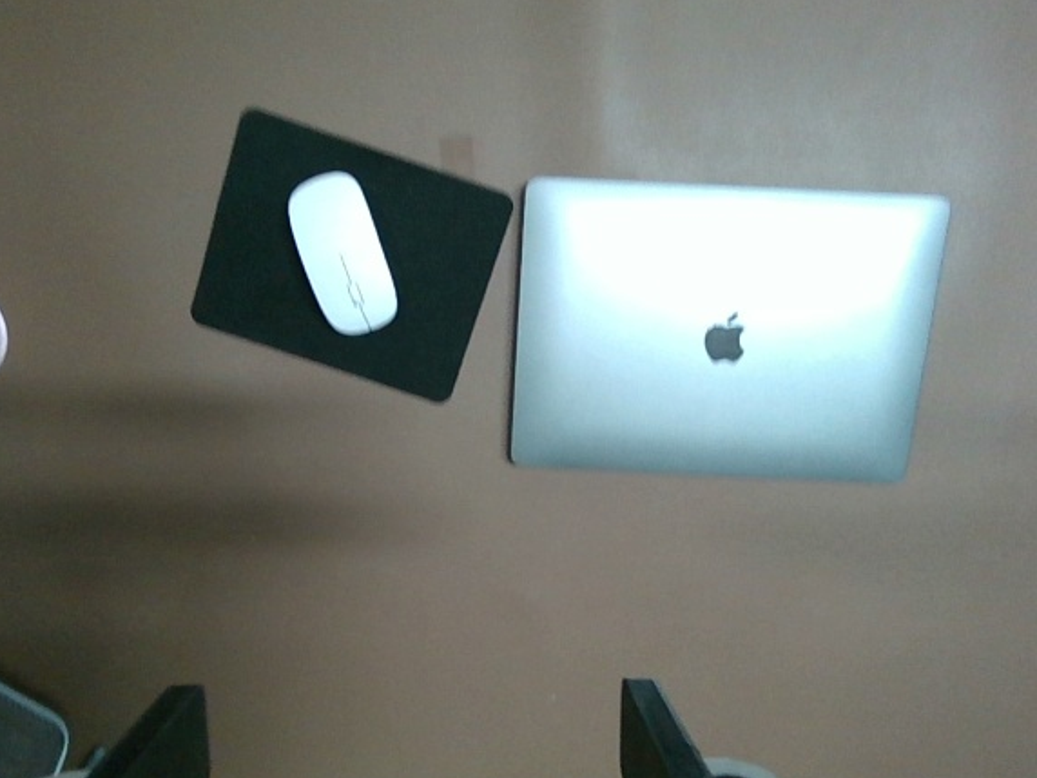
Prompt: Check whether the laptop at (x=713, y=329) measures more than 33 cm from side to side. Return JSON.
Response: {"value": false}

